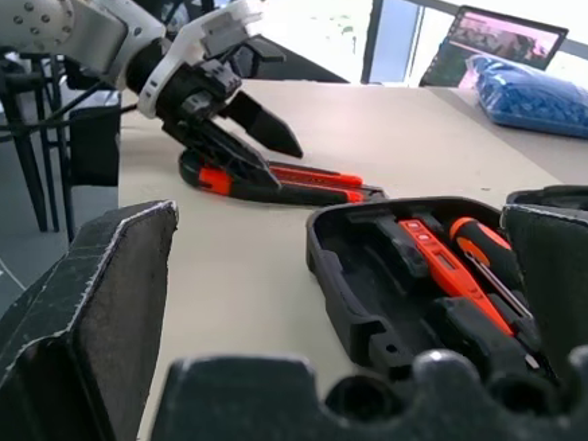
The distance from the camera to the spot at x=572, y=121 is 57.9 cm.
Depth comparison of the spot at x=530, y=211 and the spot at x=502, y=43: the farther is the spot at x=502, y=43.
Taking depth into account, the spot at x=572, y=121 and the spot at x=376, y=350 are 47.5 cm apart.
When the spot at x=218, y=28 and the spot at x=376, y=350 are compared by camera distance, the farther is the spot at x=218, y=28.
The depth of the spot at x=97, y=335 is 6.4 cm.
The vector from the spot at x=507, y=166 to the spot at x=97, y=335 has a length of 50.4 cm.
